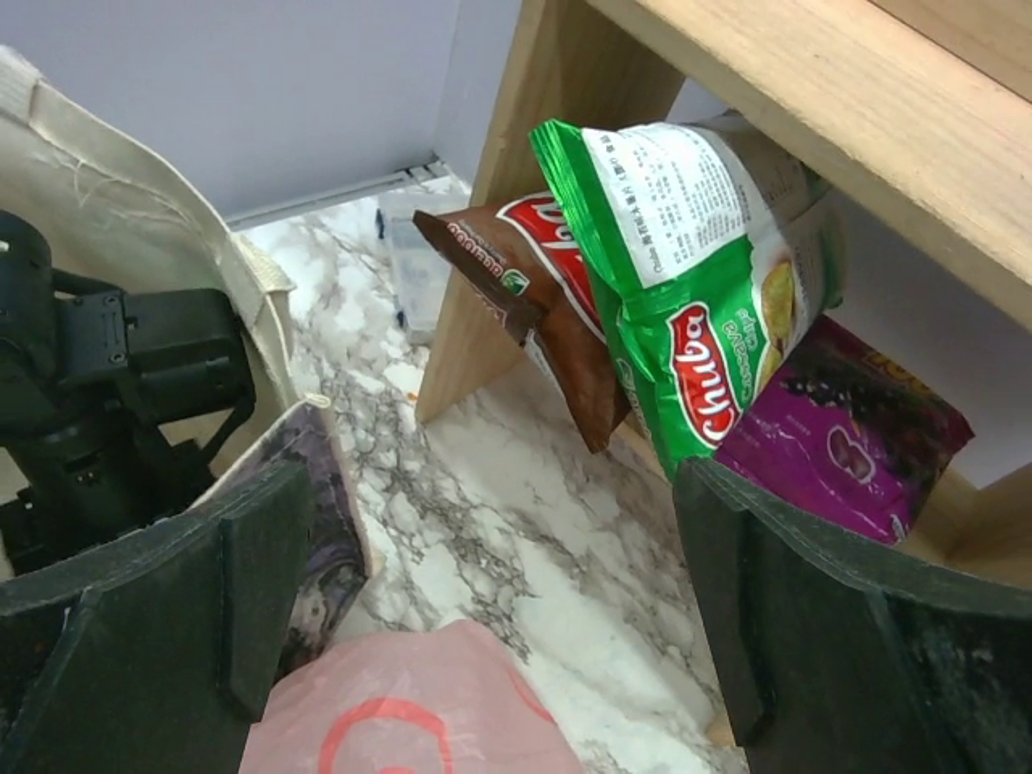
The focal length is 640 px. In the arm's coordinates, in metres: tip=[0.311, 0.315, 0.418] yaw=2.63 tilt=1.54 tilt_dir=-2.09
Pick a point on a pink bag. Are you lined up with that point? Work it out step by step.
Pink bag: pixel (395, 702)
Spot straight below the gripper: (380, 709)
Error right in the image ≈ 0.008 m
Error up in the image ≈ 0.004 m
Image right, in the arm's axes = (cos(yaw), sin(yaw)) = (cos(2.63), sin(2.63)) = (-0.872, 0.490)
Image up, in the arm's axes = (-sin(yaw), cos(yaw)) = (-0.490, -0.872)
Move = error right × image right + error up × image up = 0.008 × (-0.872, 0.490) + 0.004 × (-0.490, -0.872) = (-0.009, 0.000) m
Goal = tip + move = (0.311, 0.315) + (-0.009, 0.000) = (0.302, 0.315) m
Length of the move = √((-0.009)² + 0.000²) = 0.009 m
Lined up (within 0.02 m)? 0.009 < 0.02, so yes
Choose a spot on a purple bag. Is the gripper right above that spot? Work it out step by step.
Purple bag: pixel (844, 436)
Spot straight below the gripper: (380, 709)
Error right in the image ≈ 0.236 m
Error up in the image ≈ 0.127 m
Image right, in the arm's axes = (cos(yaw), sin(yaw)) = (cos(2.63), sin(2.63)) = (-0.872, 0.490)
Image up, in the arm's axes = (-sin(yaw), cos(yaw)) = (-0.490, -0.872)
Move = error right × image right + error up × image up = 0.236 × (-0.872, 0.490) + 0.127 × (-0.490, -0.872) = (-0.268, 0.005) m
Goal = tip + move = (0.311, 0.315) + (-0.268, 0.005) = (0.043, 0.320) m
Length of the move = √((-0.268)² + 0.005²) = 0.268 m
Lined up (within 0.02 m)? 0.268 ≥ 0.02, so no
